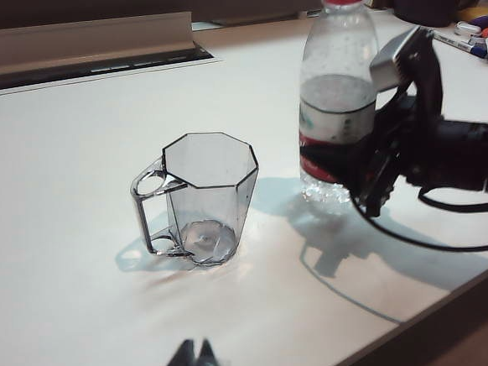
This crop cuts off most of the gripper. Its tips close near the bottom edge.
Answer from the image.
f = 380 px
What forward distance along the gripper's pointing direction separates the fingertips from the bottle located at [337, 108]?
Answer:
0.258 m.
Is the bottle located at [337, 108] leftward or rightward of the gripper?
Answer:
Right.
